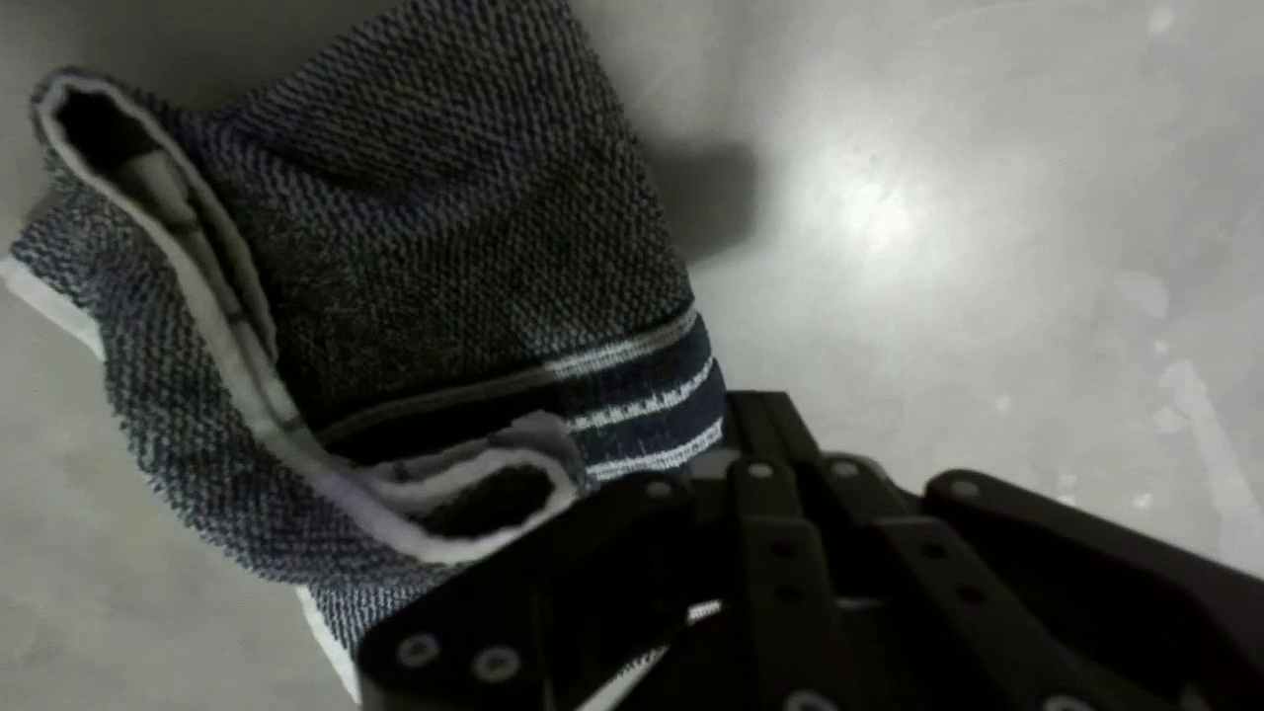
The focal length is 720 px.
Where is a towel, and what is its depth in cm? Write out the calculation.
Position in the image: (353, 260)
Opposite edges: (114, 410), (627, 125)
Apparent span = √((627 − 114)² + (410 − 125)²) = 587 px
Actual span ≈ 15.7 cm
Depth = focal length × actual span ÷ apparent span = 720 × 15.7 ÷ 587 = 19.3 cm
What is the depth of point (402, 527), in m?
0.197
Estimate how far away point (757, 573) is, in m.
0.092
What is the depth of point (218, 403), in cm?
19.8
